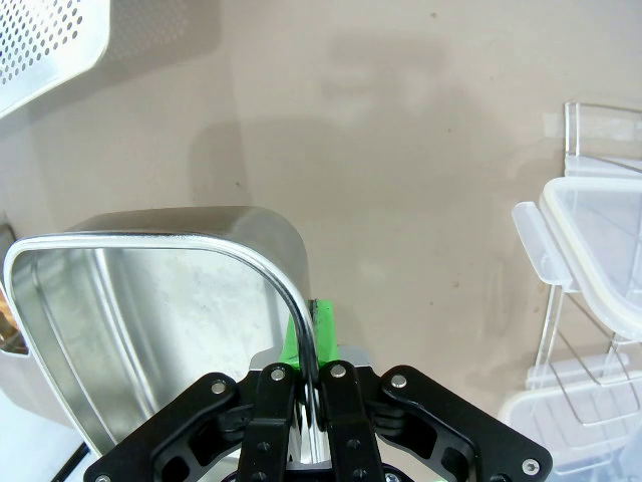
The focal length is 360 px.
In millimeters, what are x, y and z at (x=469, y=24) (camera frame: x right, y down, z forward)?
(106, -163, 217)

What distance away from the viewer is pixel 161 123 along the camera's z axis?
10.60 inches

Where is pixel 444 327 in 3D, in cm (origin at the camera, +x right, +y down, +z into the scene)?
(9.9, 6.7, 28.7)

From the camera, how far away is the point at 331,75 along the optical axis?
24.2cm

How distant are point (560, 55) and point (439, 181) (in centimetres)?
14.6

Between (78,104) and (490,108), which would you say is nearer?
(490,108)

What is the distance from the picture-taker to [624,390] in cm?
28.2

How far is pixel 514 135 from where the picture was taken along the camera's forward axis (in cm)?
23.6

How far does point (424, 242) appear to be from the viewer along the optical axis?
26.9cm

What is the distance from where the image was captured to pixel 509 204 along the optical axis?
251 mm

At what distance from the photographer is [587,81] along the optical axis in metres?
0.213

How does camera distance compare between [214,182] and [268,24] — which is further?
[214,182]

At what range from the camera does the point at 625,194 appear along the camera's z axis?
0.232 m

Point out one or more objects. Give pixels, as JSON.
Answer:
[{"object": "seemingly empty tin", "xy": [131, 302]}]

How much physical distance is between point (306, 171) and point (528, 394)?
11.39 inches

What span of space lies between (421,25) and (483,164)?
0.111 meters

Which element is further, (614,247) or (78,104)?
(78,104)

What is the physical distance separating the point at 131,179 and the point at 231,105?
11.4cm
